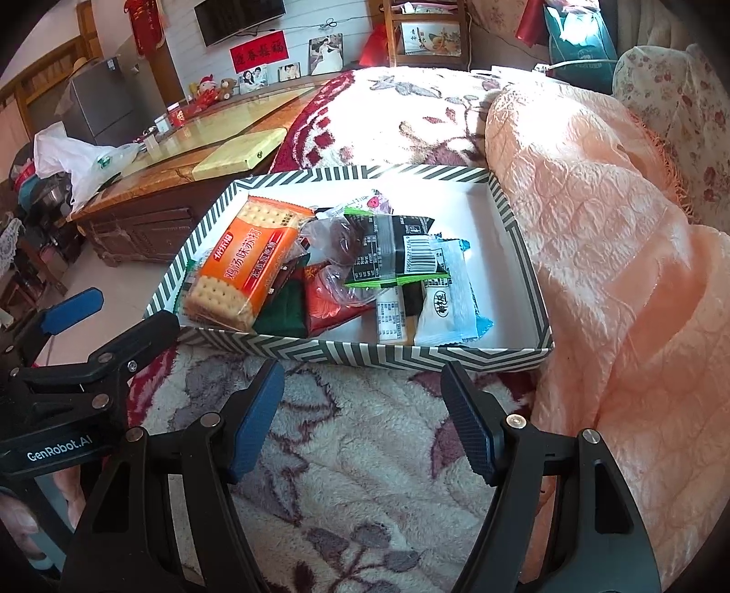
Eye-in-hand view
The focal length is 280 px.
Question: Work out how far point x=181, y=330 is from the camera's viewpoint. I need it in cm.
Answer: 18.8 centimetres

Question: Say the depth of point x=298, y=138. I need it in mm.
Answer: 367 millimetres

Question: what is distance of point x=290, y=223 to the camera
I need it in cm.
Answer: 21.2 centimetres

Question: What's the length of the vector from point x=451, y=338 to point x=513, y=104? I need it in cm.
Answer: 28.9 centimetres

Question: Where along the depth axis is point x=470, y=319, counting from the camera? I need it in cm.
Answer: 15.5 centimetres

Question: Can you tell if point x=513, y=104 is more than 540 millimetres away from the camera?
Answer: no

